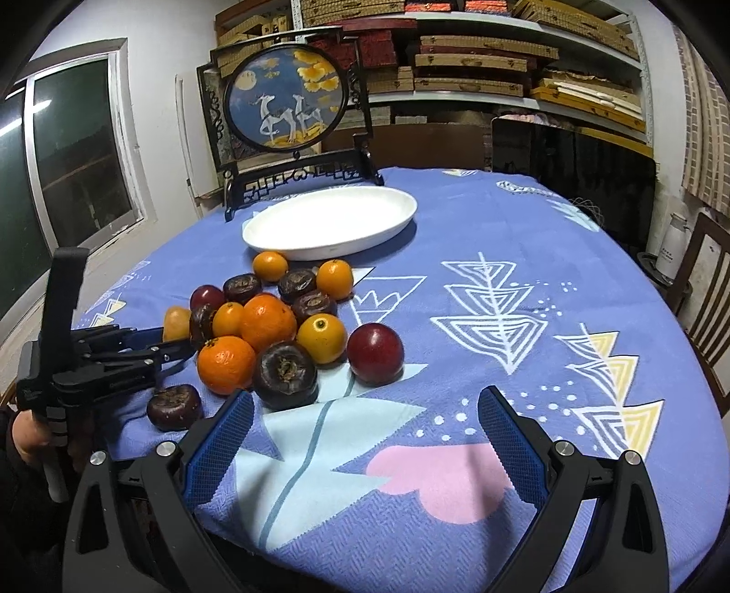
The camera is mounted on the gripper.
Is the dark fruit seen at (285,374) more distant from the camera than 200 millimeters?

No

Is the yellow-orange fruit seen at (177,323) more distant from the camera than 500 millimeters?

No

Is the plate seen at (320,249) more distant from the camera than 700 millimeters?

No

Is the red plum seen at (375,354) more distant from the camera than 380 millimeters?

No

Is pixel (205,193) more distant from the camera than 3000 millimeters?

No

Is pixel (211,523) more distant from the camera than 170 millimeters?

No

